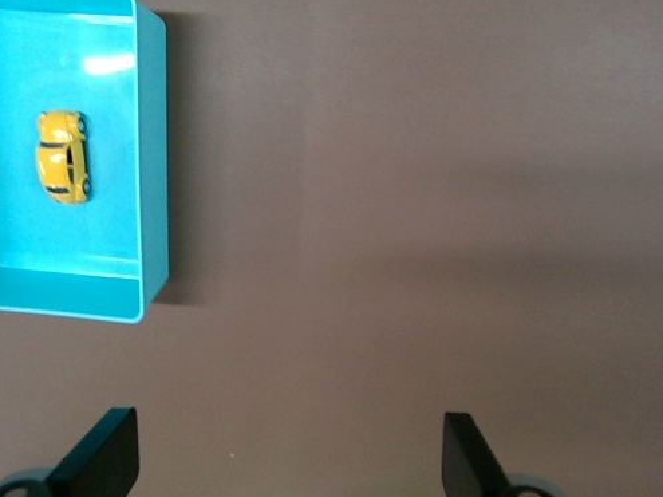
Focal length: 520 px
(1) Quick one: depth of the car?
(1) 565 mm
(2) 270 mm
Solution: (1) 565 mm
(2) wondering how long the car is
(1) 43 mm
(2) 67 mm
(3) 103 mm
(4) 28 mm
Solution: (3) 103 mm
(3) Find the depth of the bin.
(1) 365 mm
(2) 552 mm
(3) 241 mm
Solution: (2) 552 mm
